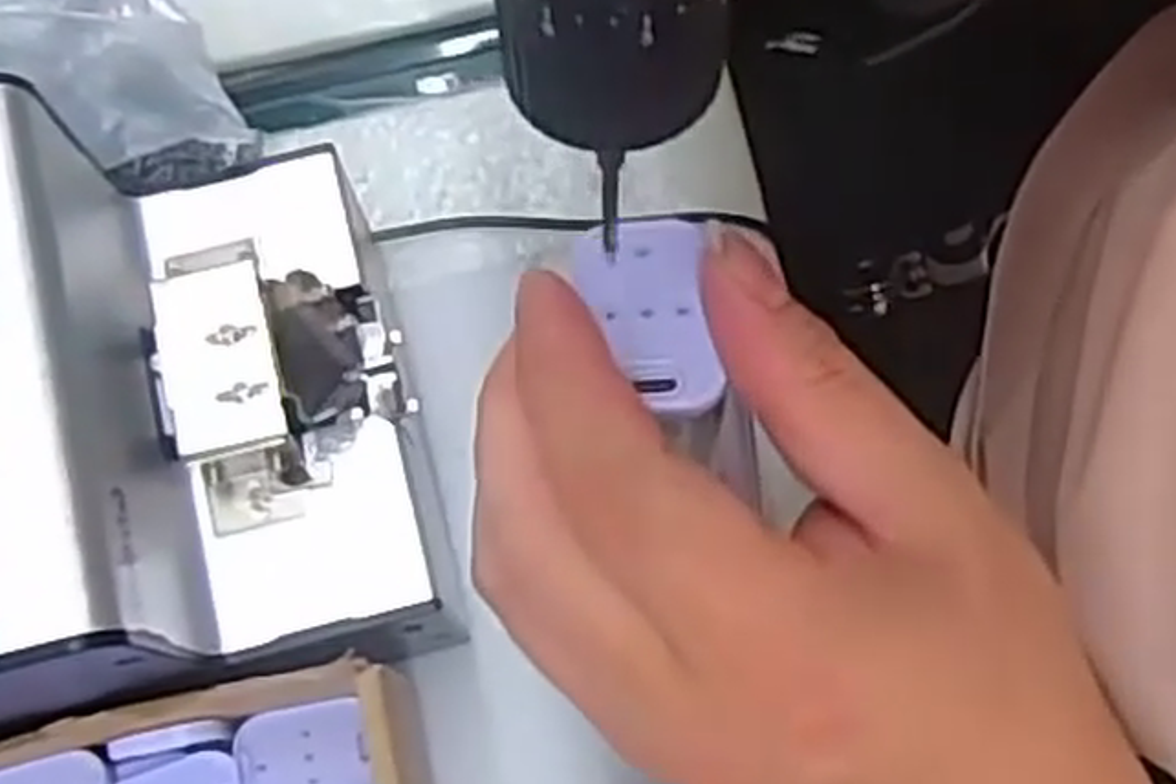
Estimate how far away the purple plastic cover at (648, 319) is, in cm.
25.6
